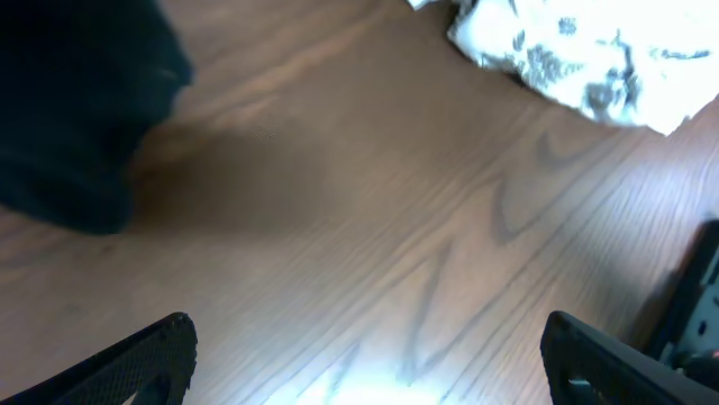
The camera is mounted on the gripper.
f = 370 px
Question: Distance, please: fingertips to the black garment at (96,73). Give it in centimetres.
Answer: 27.1 centimetres

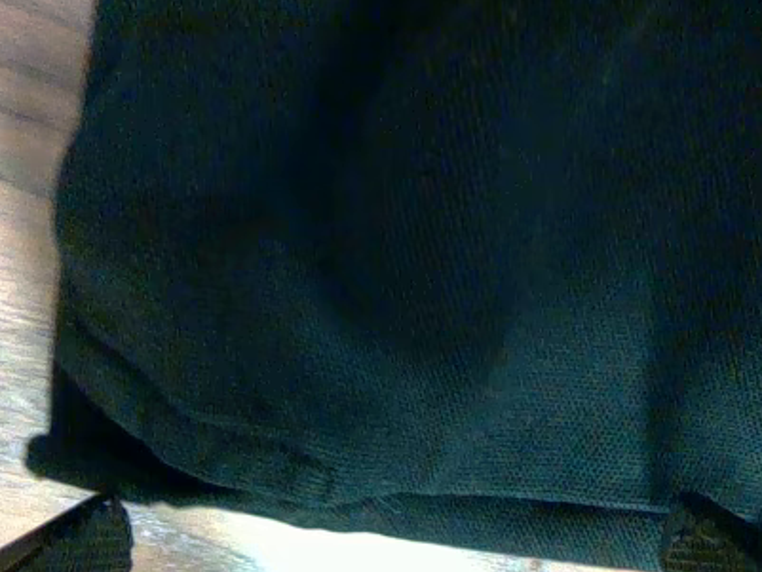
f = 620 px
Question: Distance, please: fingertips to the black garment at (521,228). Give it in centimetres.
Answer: 5.0 centimetres

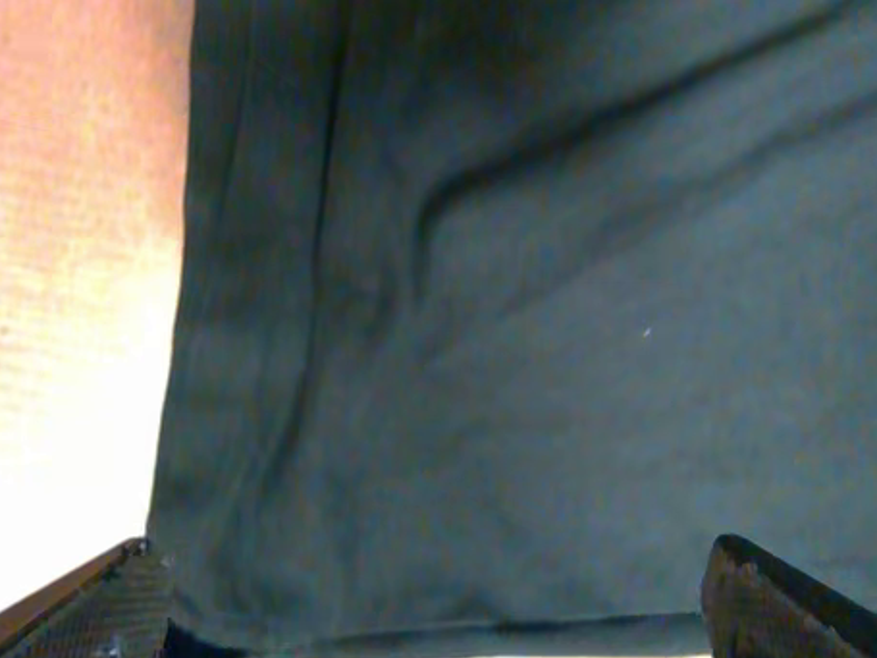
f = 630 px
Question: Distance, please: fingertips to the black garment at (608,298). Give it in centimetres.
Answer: 13.7 centimetres

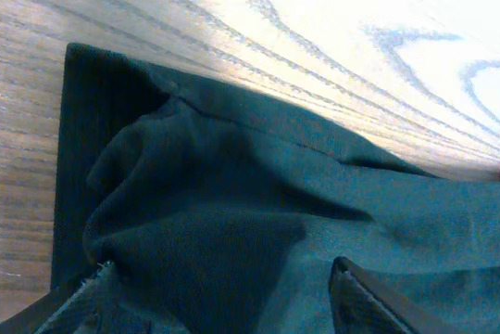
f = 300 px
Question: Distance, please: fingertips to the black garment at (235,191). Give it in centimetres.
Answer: 5.5 centimetres

